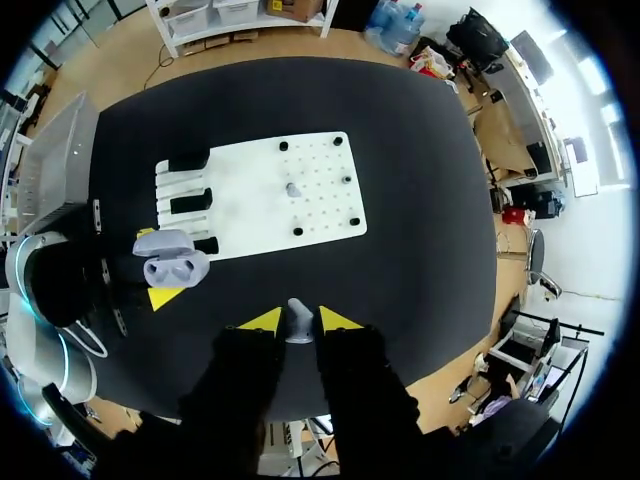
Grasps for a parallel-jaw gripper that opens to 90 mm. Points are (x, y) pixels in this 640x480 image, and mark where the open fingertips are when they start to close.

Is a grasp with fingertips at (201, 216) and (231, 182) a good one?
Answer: No

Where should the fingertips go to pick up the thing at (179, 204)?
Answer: [[194, 189], [197, 220]]

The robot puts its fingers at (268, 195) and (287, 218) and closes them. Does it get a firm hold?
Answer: No

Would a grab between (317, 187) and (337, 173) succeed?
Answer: No

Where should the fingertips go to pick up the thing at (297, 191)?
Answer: [[281, 203], [300, 186]]

